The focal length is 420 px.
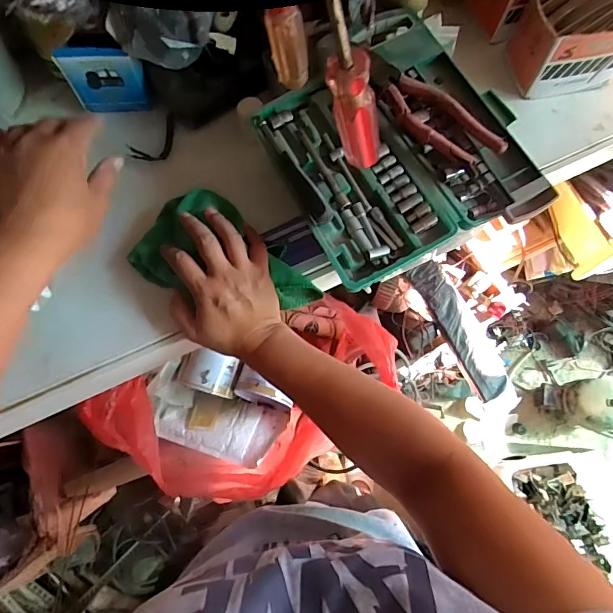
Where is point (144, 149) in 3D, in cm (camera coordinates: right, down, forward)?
(-20.2, -19.4, 52.3)

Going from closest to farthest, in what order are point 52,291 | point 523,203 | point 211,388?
point 523,203 < point 52,291 < point 211,388

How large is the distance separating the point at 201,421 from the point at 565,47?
0.673 m

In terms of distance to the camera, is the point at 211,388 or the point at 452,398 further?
the point at 452,398

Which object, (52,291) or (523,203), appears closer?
(523,203)

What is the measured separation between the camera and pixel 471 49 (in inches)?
24.53

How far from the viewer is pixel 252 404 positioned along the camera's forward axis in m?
0.672

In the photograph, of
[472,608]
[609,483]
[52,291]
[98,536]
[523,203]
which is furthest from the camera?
[609,483]

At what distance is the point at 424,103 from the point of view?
1.409 feet

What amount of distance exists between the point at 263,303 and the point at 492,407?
3.792 ft

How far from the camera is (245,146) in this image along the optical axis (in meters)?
0.509

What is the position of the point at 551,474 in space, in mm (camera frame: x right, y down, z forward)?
(500, 343, 863)

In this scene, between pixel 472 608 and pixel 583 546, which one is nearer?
pixel 472 608

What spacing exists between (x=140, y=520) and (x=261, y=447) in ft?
2.860

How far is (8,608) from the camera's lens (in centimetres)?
107.3

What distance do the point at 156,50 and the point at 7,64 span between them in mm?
217

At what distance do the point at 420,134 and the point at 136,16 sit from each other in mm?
322

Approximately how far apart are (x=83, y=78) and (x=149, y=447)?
0.460 metres

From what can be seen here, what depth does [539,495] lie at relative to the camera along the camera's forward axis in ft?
2.772

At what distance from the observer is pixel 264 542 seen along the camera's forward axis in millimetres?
377

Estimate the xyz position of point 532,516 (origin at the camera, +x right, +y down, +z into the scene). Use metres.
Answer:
(0.161, 0.149, 0.300)

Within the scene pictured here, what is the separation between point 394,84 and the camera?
0.420 metres

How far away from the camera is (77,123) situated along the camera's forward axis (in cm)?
35.6
